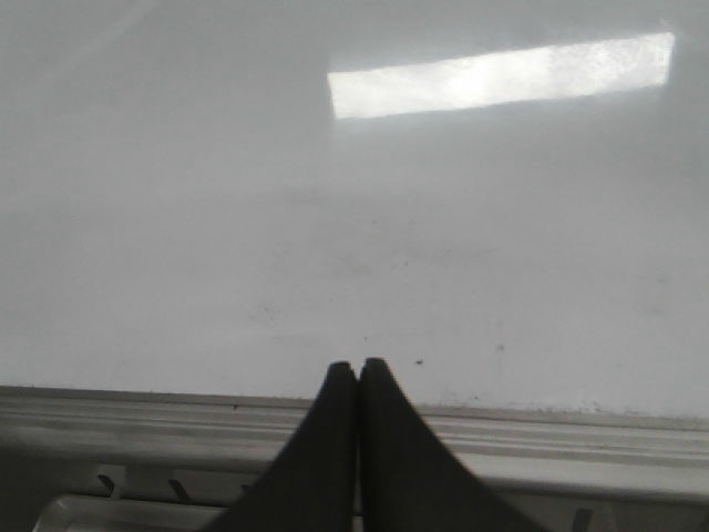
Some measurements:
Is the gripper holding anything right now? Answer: No, there doesn't appear to be anything in the gripper.
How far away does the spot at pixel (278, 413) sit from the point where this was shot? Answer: about 157 mm
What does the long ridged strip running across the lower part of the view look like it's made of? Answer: Metal, by the look of it.
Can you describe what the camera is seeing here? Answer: A smooth, pale grey-white surface fills most of the view, with a few small dark marks and a bright patch of reflected light near the top. A ridged grey edge runs across below it, with some slots and a rounded, shiny shape underneath. The dark, blurry tips of the gripper point up from the bottom.
